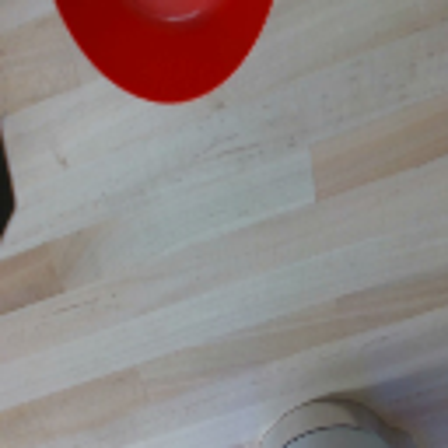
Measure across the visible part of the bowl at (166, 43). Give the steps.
Physical size ~ 8.7 cm
Edges: (82, 50), (250, 50)
Size in pixels = 250 - 82 = 168 px
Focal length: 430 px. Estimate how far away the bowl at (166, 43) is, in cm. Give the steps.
Depth = focal length * physical size / size in pixels = 430 * 8.7 / 168 = 22.3 cm
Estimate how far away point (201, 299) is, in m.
0.331
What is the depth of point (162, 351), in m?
0.352
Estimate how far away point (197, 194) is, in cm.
29.6
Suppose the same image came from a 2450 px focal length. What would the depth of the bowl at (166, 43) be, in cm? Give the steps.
Depth = focal length * physical size / size in pixels = 2450 * 8.7 / 168 = 126.9 cm
